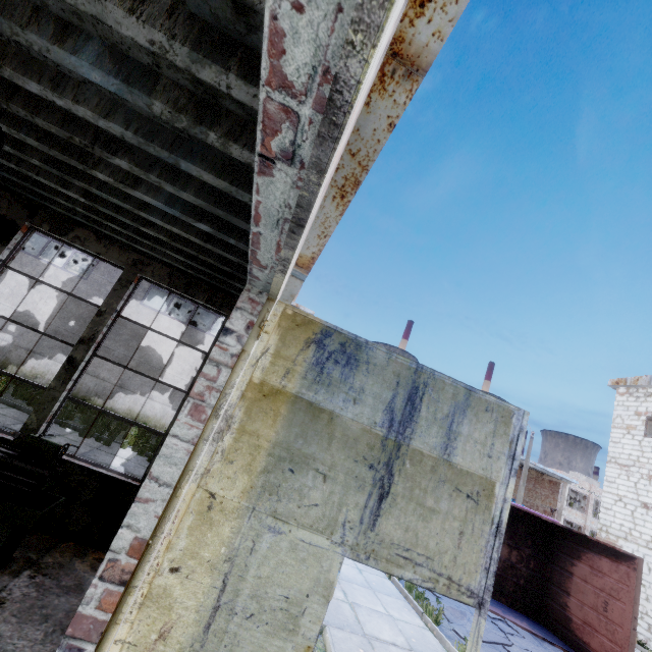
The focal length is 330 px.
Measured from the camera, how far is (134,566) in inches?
96.4

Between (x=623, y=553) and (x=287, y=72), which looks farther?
(x=623, y=553)

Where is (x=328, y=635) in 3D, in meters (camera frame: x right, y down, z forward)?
(0.04, 4.96, 5.23)

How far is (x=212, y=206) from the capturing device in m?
3.25

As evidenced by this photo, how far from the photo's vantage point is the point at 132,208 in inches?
161

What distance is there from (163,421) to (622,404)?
23102mm

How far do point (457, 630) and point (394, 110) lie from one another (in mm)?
10609

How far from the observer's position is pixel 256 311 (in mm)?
3045

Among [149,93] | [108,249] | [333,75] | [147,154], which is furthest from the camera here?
[108,249]

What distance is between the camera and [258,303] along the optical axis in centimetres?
306

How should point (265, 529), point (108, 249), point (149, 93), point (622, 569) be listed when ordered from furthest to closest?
1. point (622, 569)
2. point (108, 249)
3. point (265, 529)
4. point (149, 93)

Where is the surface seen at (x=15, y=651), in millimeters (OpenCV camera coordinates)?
(-2938, 3083, 3088)

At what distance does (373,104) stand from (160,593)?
373cm

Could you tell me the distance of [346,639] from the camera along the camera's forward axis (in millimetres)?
5586

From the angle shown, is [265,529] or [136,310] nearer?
[265,529]

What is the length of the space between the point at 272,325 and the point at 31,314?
16307 millimetres

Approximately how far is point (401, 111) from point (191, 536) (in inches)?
133

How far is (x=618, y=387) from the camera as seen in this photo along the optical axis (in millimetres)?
17844

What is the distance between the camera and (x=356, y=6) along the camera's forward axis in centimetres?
76

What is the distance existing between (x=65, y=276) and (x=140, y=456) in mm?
9417

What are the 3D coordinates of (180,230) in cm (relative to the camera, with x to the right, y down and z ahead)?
(-185, -122, 416)

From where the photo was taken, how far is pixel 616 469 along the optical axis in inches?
640

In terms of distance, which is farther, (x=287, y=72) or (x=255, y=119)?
(x=255, y=119)
